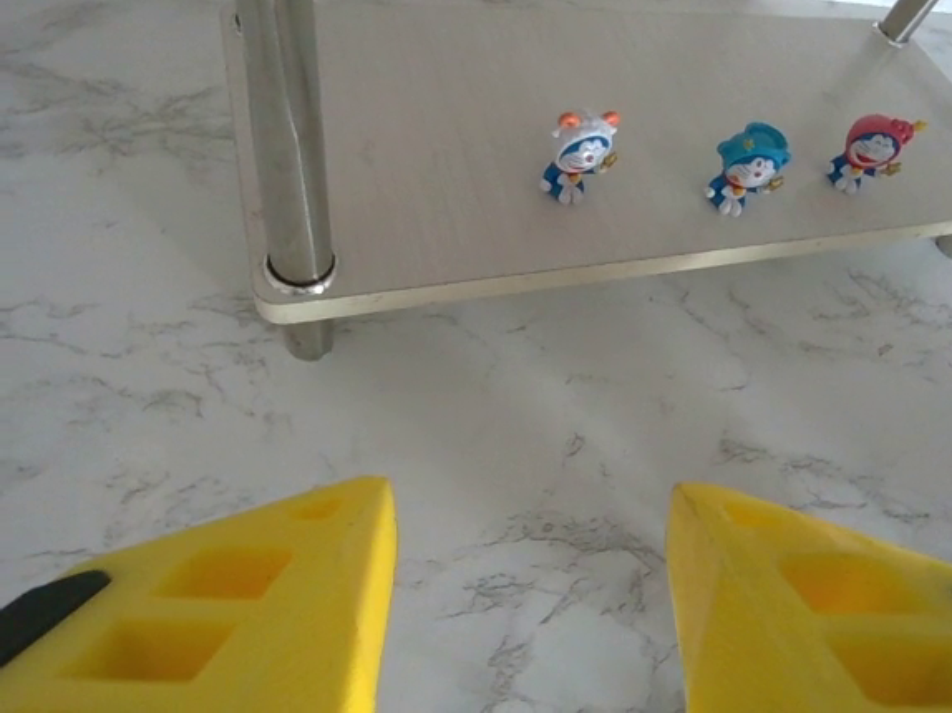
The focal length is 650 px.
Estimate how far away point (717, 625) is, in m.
0.072
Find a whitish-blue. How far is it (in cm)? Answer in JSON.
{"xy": [579, 155], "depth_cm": 30.0}
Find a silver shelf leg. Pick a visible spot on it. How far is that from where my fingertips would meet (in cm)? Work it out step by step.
Where the fingertips would meet: at (535, 514), depth ≈ 9.5 cm
Silver shelf leg: at (284, 101), depth ≈ 19.0 cm
Forward = object depth − fingertip depth = 19.0 − 9.5 = 9.5 cm
Right of the fingertips ≈ -7.3 cm
Down from the fingertips ≈ -9.2 cm
Total distance = √(forward² + right² + down²) = √(9.5² + (-7.3)² + (-9.2)²) = 15.1 cm
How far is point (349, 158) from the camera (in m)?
0.310
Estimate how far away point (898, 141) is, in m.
0.355
